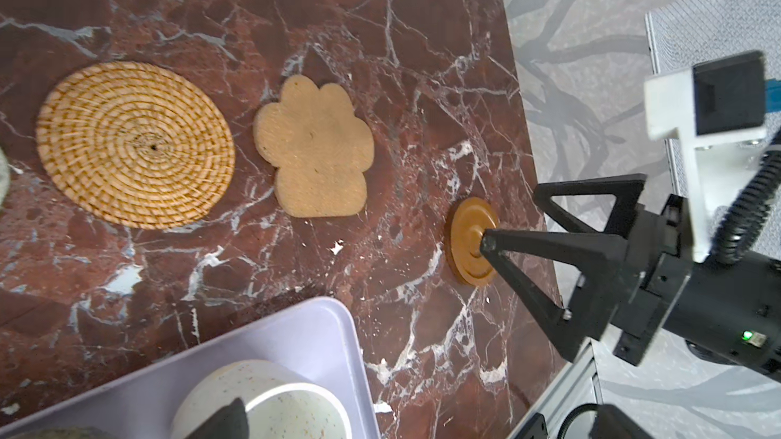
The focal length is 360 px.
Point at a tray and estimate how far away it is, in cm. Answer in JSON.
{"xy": [305, 338], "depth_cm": 30.9}
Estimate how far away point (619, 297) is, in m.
0.167
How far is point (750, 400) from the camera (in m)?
0.539
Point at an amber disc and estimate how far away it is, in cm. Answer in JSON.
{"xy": [474, 217], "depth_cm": 47.3}
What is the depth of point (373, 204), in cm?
37.5
